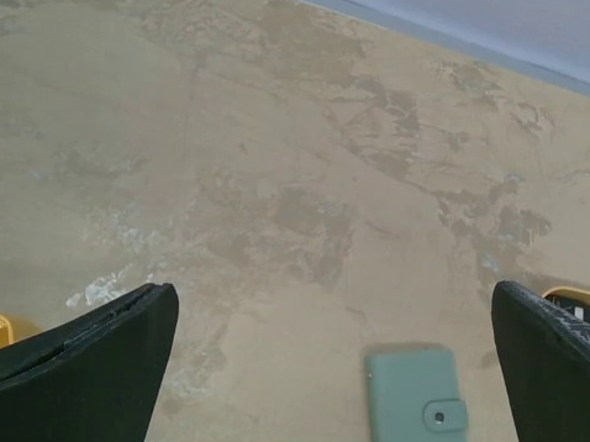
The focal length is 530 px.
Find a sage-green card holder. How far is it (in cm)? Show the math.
Pixel: (419, 415)
Opposite edges: (372, 425), (467, 418)
Size in the image = sqrt((467 - 372)^2 + (425 - 418)^2) = 95 px
Actual size ≈ 7.9 cm
Distance = focal length * actual size / size in the image = 530 * 7.9 / 95 = 44.1 cm
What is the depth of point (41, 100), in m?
0.44
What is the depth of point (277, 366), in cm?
41.7
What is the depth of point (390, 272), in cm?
47.5
